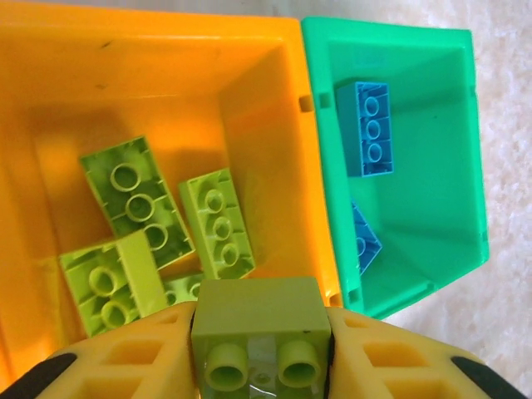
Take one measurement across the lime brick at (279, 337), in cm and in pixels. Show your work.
Physical span ≈ 3.1 cm
Edges: (191, 337), (332, 337)
Apparent span = 332 − 191 = 141 px
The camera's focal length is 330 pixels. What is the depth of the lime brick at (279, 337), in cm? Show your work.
Depth = focal length × physical span ÷ apparent span = 330 × 3.1 ÷ 141 = 7.3 cm
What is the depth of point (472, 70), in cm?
19.0
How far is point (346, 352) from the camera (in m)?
0.07
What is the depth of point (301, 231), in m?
0.15
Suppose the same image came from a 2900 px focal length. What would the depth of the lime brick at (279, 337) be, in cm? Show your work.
Depth = focal length × physical span ÷ apparent span = 2900 × 3.1 ÷ 141 = 63.8 cm
